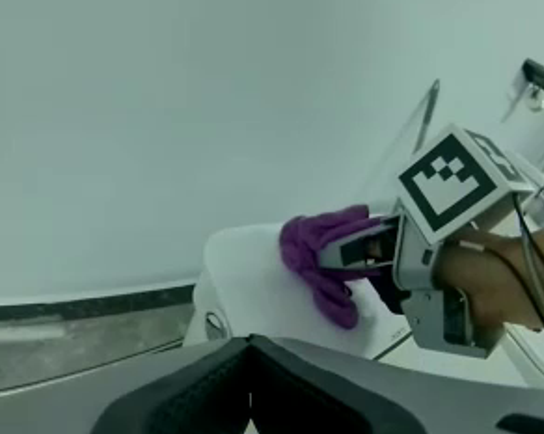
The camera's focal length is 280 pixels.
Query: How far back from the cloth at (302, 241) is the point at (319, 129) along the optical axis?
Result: 0.281 m
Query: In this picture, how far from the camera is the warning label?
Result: warning label not found
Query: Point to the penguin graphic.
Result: not visible
